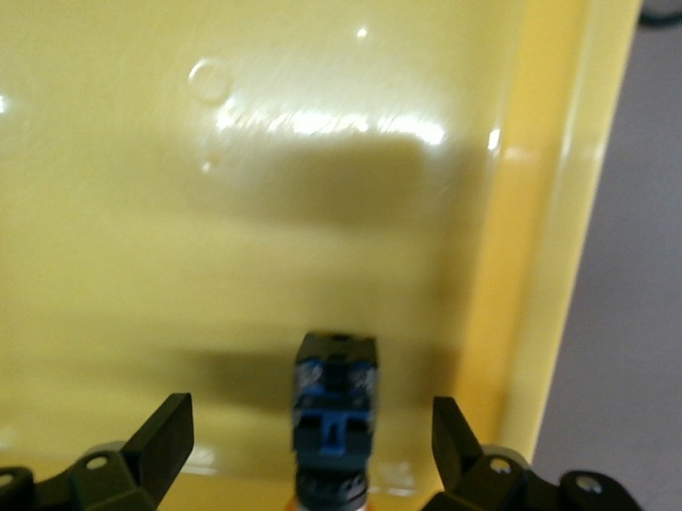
**Question:** what's the side-to-side gap from the fingers to the yellow tray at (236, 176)
Report lengths in inches. Format: JSON Count left as positive.
**Answer:** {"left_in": 1.2}

**Question:** How much farther forward along the tool axis is the yellow tray than the fingertips? Report lengths in inches. Format: JSON
**Answer:** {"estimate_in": 0.3}

**Question:** In the wrist-mounted camera's frame, is an up or a down shift needed to point at the yellow tray? Format: JSON
**Answer:** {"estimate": "up"}

